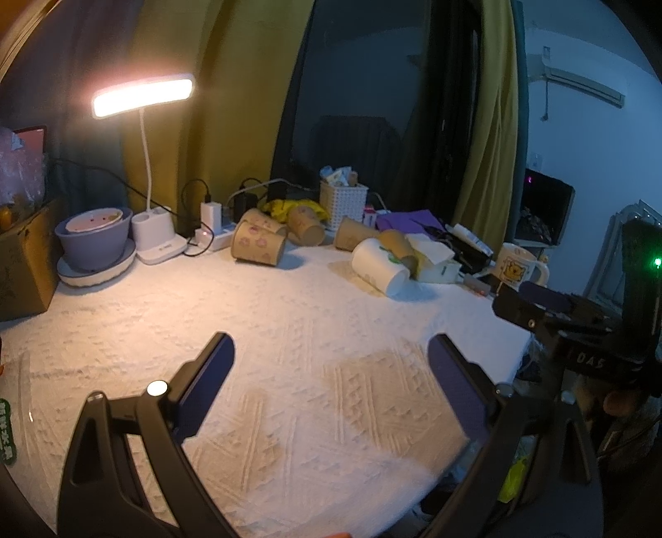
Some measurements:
Input: When the desk lamp is moved to the white basket at (341, 202), does it go right or left in the photo?
(A) left (B) right
Output: B
Input: Getting the mug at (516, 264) to the white basket at (341, 202) means moving it which way on screen, right or left?
(A) right (B) left
Output: B
Input: Using the mug as the anchor, say whether the white paper cup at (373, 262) is right or left of it in the image.
(A) right (B) left
Output: B
Input: For the white basket at (341, 202) to reach the white paper cup, which depth direction relative to the camera is needed: farther or closer?
(A) farther (B) closer
Output: B
